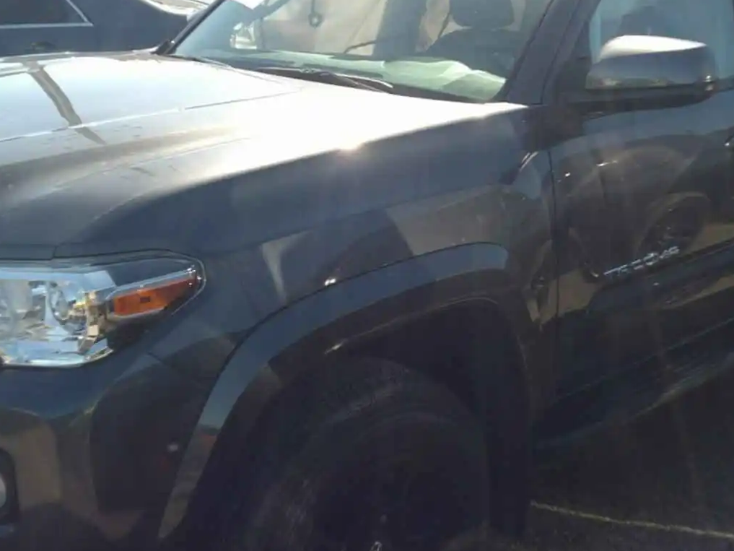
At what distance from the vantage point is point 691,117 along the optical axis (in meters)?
3.36

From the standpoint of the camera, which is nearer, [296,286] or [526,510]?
[296,286]

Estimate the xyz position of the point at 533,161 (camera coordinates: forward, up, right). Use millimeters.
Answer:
(2867, 289, 422)

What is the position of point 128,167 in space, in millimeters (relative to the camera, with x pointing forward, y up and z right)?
(2394, 229, -504)

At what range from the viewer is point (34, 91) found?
3038mm

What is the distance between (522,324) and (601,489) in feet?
4.12

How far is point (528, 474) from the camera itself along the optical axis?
9.75ft

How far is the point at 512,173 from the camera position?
9.18 feet

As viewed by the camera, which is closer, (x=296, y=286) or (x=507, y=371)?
(x=296, y=286)

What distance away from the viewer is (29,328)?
2158 millimetres

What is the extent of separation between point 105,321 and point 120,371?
10cm

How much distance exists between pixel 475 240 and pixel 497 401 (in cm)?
48

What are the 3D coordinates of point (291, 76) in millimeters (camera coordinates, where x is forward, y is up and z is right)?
(3326, 585, -224)

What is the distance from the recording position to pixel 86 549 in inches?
84.9

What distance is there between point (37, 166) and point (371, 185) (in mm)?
720

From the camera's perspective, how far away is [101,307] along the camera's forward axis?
2.14 meters

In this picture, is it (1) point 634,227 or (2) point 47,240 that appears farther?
(1) point 634,227

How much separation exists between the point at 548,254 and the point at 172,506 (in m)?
1.18

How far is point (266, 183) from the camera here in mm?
2374

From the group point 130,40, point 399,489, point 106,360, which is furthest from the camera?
point 130,40

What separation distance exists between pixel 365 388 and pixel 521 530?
78cm

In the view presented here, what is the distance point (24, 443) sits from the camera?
2119 mm

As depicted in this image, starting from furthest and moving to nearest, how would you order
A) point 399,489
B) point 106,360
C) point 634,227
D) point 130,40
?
point 130,40, point 634,227, point 399,489, point 106,360
